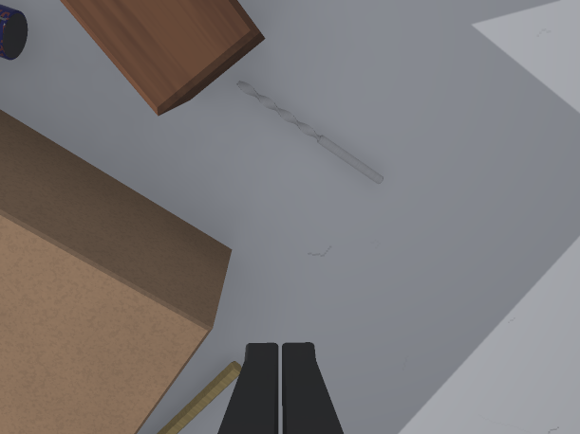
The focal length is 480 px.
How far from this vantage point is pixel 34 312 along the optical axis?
0.383ft

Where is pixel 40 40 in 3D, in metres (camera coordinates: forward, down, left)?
(0.147, -0.054, 0.076)

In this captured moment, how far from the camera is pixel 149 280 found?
4.76 inches

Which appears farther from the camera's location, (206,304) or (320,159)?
(320,159)

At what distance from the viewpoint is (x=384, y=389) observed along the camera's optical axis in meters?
0.190

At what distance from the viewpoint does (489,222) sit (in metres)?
0.169

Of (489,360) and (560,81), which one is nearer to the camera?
(560,81)

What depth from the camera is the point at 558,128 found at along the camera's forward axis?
0.158m

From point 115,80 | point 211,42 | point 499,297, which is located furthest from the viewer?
point 499,297

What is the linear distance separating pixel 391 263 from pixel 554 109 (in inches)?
2.93

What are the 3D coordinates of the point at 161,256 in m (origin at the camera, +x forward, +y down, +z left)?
(0.135, 0.011, 0.036)

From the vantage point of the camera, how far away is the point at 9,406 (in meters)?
0.125

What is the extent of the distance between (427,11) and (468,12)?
0.50 inches

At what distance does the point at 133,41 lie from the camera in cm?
10.5

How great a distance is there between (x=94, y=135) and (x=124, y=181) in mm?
18

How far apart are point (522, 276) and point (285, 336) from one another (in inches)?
3.57

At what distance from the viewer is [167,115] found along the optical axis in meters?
0.154

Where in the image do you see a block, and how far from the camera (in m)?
(165,36), 0.105 m
